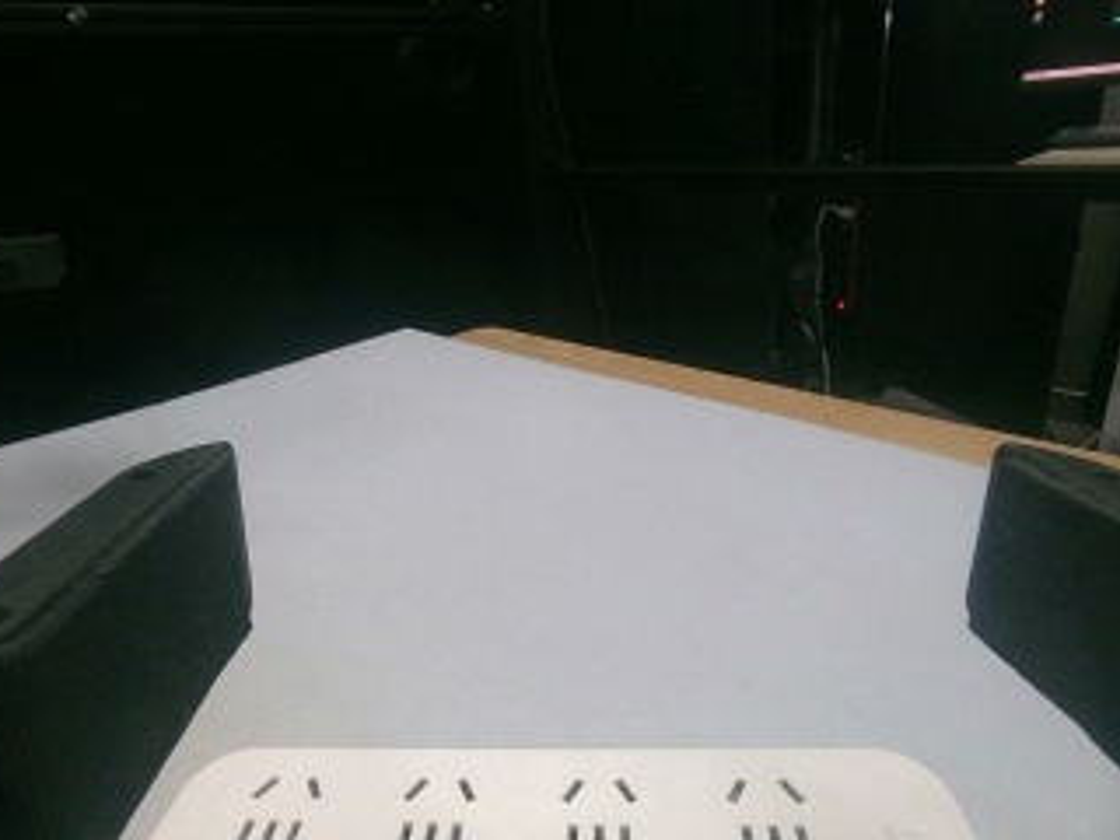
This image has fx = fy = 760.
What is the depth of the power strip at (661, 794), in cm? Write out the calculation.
Physical span: about 20.2 cm
Edge pixels: (183, 794), (946, 794)
Span in the image = 946 - 183 = 763 px
Depth = focal length * physical span / span in the image = 760 * 20.2 / 763 = 20.1 cm
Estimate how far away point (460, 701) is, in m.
0.28
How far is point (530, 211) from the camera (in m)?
1.33
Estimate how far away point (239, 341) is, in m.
0.92
